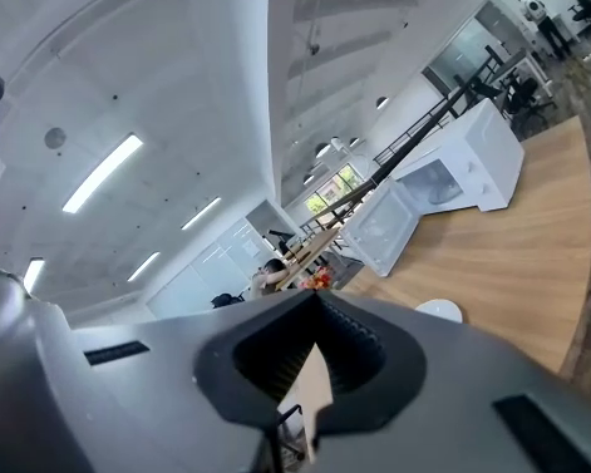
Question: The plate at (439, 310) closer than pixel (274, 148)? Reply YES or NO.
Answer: YES

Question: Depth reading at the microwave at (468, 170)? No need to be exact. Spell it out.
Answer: Thirty-seven centimetres

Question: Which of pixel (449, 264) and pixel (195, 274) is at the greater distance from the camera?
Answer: Pixel (195, 274)

